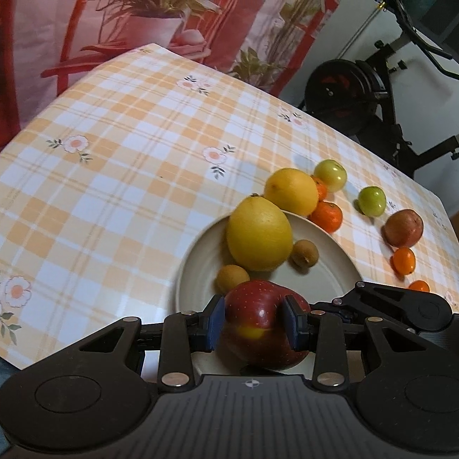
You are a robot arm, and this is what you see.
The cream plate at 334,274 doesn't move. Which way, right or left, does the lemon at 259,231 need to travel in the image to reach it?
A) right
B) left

A

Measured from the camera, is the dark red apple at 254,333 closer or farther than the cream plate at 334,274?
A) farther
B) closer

B

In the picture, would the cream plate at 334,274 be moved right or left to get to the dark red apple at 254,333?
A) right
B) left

B

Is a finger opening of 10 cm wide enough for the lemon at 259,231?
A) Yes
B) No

A

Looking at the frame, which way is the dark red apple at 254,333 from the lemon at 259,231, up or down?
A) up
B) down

B

